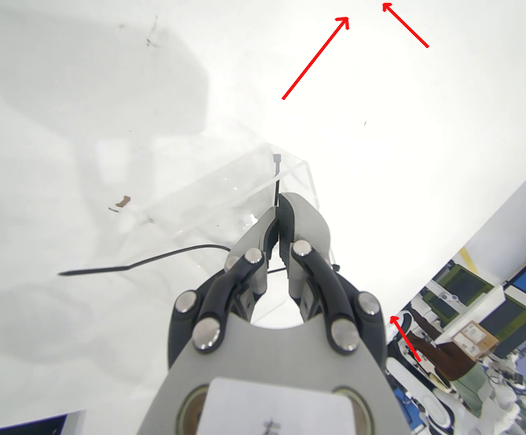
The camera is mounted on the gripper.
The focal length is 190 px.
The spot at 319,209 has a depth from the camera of 16.4 centimetres.
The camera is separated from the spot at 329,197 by 16.2 centimetres.
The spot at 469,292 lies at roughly 184.5 centimetres from the camera.
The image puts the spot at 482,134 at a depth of 20.5 centimetres.
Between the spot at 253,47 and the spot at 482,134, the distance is 26.5 centimetres.
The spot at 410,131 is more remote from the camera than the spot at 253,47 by 6.9 centimetres.
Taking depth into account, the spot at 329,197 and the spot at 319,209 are 1.3 centimetres apart.
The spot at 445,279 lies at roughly 211.1 centimetres from the camera.
